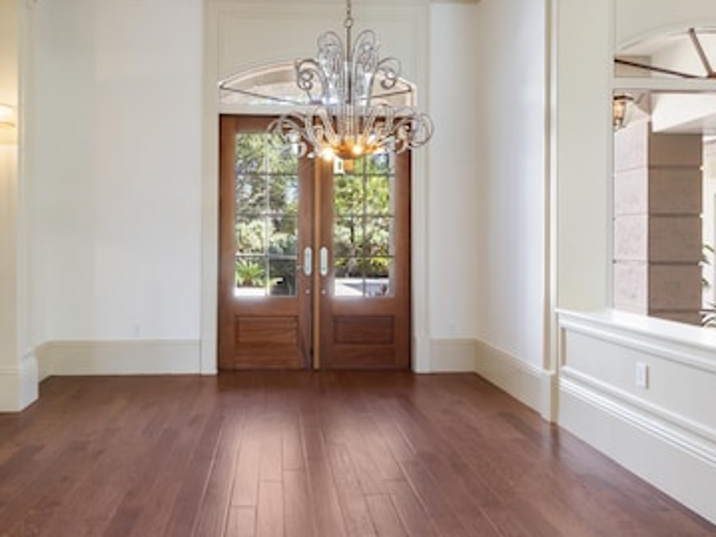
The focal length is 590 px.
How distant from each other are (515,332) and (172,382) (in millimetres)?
2871

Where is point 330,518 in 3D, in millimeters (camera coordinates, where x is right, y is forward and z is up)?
(-135, 2646, -1097)

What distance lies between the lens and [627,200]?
6.90 m

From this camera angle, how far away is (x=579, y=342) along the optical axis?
155 inches

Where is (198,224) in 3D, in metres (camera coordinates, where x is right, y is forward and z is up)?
(-1.45, 5.18, 0.40)

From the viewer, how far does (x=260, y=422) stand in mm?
3983

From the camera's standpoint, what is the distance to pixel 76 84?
195 inches

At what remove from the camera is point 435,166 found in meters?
5.53

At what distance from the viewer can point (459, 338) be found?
563cm

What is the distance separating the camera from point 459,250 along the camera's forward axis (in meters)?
5.61

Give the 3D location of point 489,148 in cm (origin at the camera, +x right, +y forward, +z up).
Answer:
(115, 534, 107)

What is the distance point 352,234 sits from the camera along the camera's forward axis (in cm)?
565

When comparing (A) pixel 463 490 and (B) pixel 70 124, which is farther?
(B) pixel 70 124

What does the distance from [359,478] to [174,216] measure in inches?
120

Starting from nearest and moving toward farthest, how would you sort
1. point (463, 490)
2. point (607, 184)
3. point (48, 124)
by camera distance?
point (463, 490) < point (607, 184) < point (48, 124)

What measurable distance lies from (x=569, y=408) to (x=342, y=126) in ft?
7.74

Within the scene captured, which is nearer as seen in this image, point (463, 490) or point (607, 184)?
point (463, 490)

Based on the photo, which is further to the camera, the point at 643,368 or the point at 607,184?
the point at 607,184

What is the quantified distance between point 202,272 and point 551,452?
3.15 meters

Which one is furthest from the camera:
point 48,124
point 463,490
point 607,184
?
point 48,124

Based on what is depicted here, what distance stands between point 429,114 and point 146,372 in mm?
3495

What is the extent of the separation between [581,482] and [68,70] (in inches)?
196

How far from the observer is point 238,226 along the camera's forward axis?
546 centimetres
